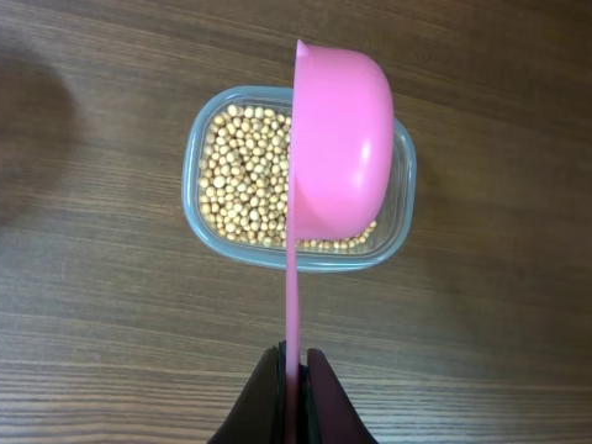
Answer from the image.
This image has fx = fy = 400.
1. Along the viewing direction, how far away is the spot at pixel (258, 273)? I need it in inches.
13.4 in
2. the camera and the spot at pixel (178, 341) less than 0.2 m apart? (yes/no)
no
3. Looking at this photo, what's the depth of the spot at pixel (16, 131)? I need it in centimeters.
30.1 cm
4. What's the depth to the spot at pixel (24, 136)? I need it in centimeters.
30.2 cm
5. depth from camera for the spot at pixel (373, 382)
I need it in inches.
14.2 in
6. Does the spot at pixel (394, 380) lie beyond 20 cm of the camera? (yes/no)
yes
